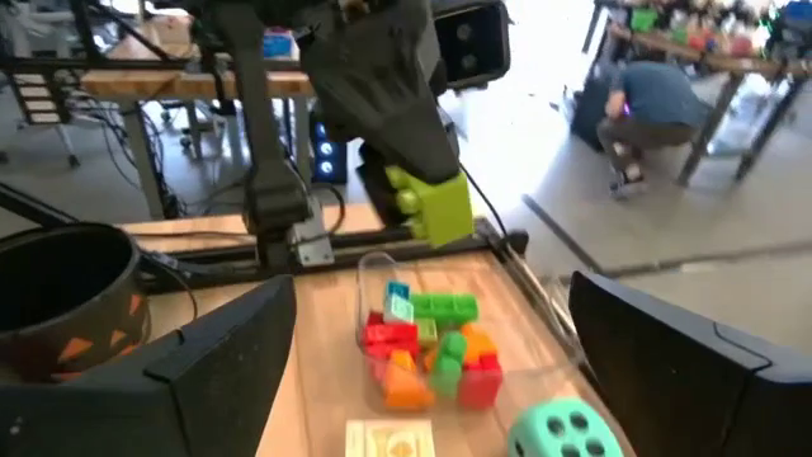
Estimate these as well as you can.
Please report the left/right offset of the teal die at (560, 429) from the gripper.
[a] 5 inches left [b] 5 inches right
-> b
How far away along the pointing direction is the teal die at (560, 429) from the gripper fingertips?
[a] 4 inches [b] 8 inches [c] 2 inches [d] 1 inch
-> b
What is the up/down distance the TCP must travel in the tool frame to align with the teal die at (560, 429)?
[a] 10 inches up [b] 10 inches down
-> b
how much further forward from fingertips to the small green plastic block at (435, 205)
[a] 1 inch [b] 4 inches [c] 2 inches [d] 9 inches
-> c
